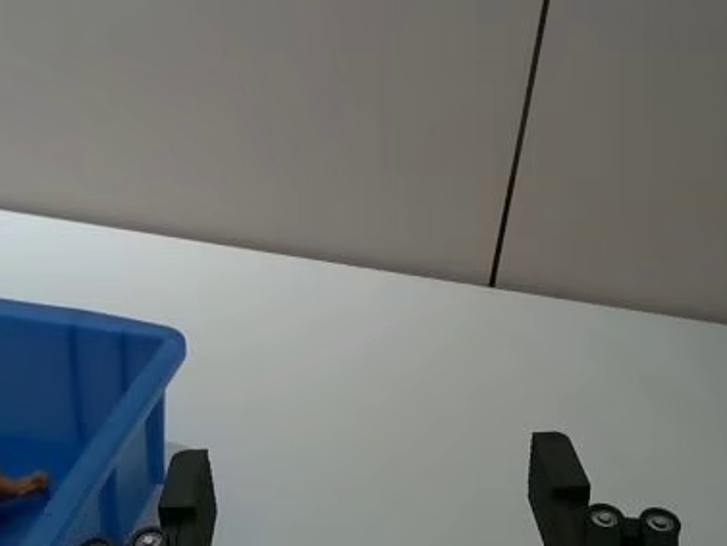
* **closer to camera (the spot at (x=436, y=436) vs the spot at (x=581, y=228)):** the spot at (x=436, y=436)
* **the spot at (x=691, y=334) vs the spot at (x=37, y=390) farther:** the spot at (x=691, y=334)
* **the spot at (x=64, y=247)-the spot at (x=332, y=359) closer to camera:** the spot at (x=332, y=359)
* **camera range to the spot at (x=544, y=213):** 558 millimetres
